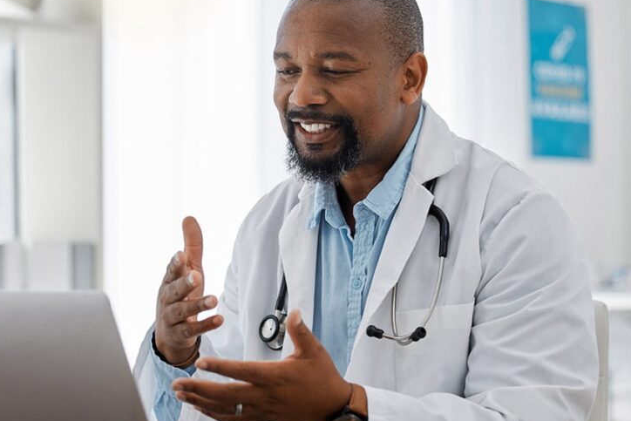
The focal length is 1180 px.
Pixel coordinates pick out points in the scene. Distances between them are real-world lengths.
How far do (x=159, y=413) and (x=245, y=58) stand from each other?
1638mm

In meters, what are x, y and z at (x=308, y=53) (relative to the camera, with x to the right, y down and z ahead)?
(-0.01, -0.24, 1.82)

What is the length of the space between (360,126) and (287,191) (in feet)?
0.84

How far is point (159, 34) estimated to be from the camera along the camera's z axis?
10.2ft

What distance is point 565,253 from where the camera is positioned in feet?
5.57

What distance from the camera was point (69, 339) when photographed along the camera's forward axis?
3.48ft

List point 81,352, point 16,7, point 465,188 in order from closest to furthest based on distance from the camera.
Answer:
point 81,352, point 465,188, point 16,7

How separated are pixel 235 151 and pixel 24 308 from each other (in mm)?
2155

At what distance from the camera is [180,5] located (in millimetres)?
3156

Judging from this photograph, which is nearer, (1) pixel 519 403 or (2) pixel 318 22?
(1) pixel 519 403

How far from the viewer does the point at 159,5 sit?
310cm

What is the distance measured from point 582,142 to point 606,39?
54 cm

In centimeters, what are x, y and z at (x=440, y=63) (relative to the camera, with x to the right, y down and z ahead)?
(43, -50, 403)

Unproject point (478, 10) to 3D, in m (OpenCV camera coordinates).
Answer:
(0.58, -0.71, 4.22)

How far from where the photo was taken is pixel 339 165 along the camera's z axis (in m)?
1.83

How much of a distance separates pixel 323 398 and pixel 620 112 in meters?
4.57

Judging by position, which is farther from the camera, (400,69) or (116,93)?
(116,93)

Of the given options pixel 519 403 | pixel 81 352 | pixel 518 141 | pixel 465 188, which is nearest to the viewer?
pixel 81 352

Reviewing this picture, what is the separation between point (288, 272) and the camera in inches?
73.8

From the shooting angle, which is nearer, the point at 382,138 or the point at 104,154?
the point at 382,138

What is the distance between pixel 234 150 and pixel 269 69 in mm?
248

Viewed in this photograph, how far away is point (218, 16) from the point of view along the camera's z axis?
3.21 m

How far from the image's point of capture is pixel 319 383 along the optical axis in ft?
4.27
